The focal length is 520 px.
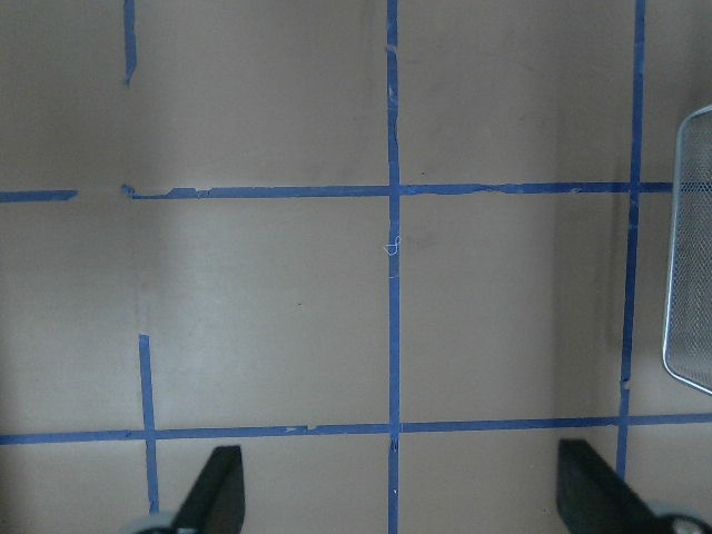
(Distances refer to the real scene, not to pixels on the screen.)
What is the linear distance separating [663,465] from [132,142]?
629 millimetres

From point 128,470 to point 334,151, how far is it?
0.381 meters

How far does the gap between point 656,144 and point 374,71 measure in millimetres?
285

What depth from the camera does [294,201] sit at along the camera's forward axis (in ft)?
1.639

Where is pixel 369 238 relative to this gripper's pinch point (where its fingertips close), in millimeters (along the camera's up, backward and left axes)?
(86, -346, 0)

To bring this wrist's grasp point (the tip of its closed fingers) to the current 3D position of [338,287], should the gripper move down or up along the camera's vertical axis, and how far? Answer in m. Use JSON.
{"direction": "up", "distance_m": 0.037}

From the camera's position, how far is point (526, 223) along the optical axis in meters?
0.510

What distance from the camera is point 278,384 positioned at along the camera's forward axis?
519 millimetres

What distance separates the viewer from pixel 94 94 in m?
0.481

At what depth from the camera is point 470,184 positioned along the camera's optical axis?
19.83 inches

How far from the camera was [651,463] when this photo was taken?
0.543 metres

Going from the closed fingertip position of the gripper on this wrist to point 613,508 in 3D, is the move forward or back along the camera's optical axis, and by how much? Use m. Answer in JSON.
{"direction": "back", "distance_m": 0.048}

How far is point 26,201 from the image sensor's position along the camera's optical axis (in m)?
0.490

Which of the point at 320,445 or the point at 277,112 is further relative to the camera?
the point at 320,445

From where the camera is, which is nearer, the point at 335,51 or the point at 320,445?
the point at 335,51

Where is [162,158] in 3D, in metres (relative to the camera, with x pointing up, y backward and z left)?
(0.103, -0.490, 0.185)

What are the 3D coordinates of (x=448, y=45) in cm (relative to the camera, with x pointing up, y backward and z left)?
(21.0, -48.8, -8.5)

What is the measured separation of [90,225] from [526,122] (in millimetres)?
430

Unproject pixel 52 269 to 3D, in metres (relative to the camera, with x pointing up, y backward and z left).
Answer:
(-0.003, -0.498, 0.295)

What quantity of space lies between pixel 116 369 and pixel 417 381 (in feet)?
0.984

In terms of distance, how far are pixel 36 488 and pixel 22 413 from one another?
0.081 metres

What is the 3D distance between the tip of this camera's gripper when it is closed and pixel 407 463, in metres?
0.402

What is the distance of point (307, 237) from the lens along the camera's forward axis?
504 millimetres

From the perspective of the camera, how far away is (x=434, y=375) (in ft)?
1.718
